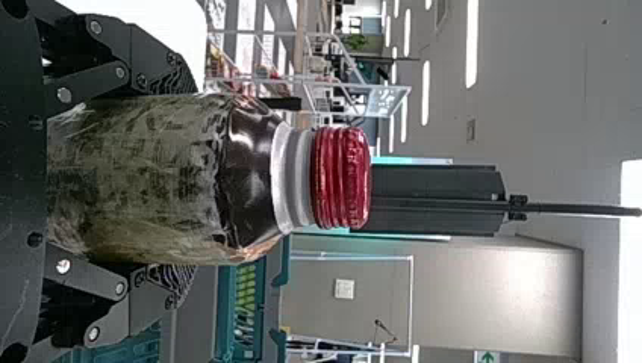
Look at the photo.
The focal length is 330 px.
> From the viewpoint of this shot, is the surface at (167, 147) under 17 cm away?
Yes.
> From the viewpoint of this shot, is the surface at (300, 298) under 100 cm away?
No.
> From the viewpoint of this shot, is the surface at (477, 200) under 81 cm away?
No.
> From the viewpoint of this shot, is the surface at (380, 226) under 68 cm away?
No.
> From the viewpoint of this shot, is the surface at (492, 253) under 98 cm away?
No.
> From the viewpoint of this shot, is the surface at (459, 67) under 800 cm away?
Yes.
